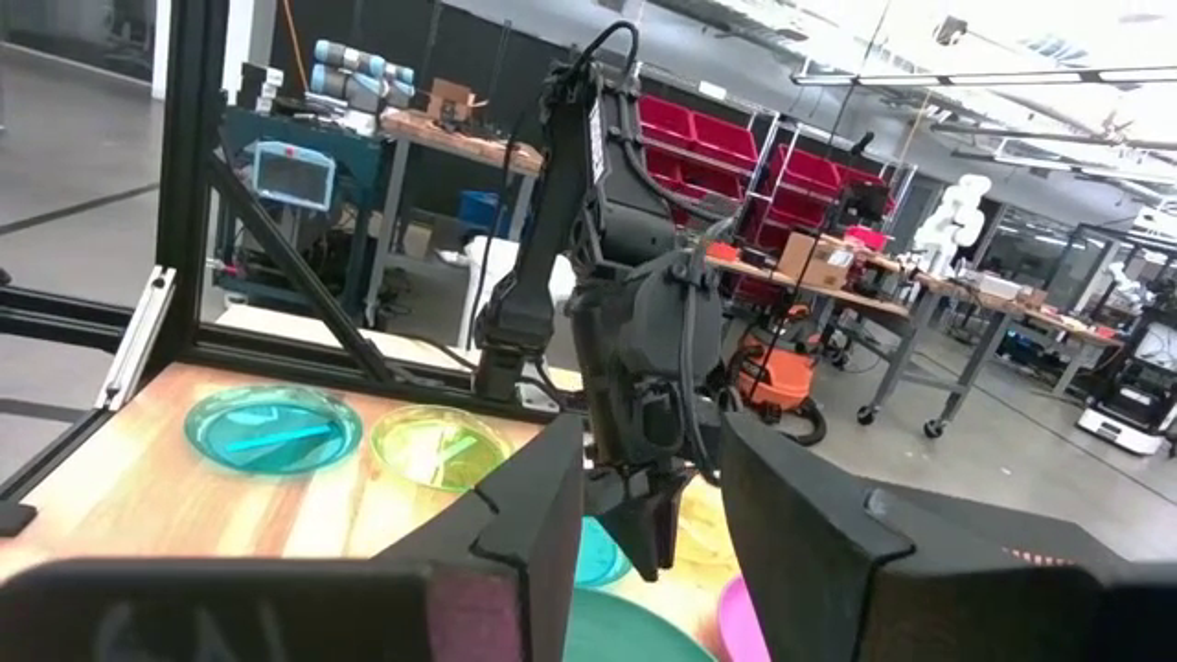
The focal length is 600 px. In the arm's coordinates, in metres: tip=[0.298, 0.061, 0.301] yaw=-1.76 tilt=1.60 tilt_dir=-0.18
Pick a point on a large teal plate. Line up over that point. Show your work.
Large teal plate: at (618, 633)
Spot straight below the gripper: below the image
Offset right in the image ≈ 0.087 m
Offset up in the image ≈ 0.268 m
Image right, in the arm's axes = (cos(yaw), sin(yaw)) = (cos(-1.76), sin(-1.76)) = (-0.188, -0.982)
Image up, in the arm's axes = (-sin(yaw), cos(yaw)) = (0.982, -0.188)
Move = offset right × image right + offset up × image up = 0.087 × (-0.188, -0.982) + 0.268 × (0.982, -0.188) = (0.247, -0.136) m
Target = tip + move = (0.298, 0.061) + (0.247, -0.136) = (0.545, -0.075) m
Distance to move = √(0.247² + (-0.136)²) = 0.282 m
Lined up to begin with (within 0.02 m)? 0.282 ≥ 0.02, so no
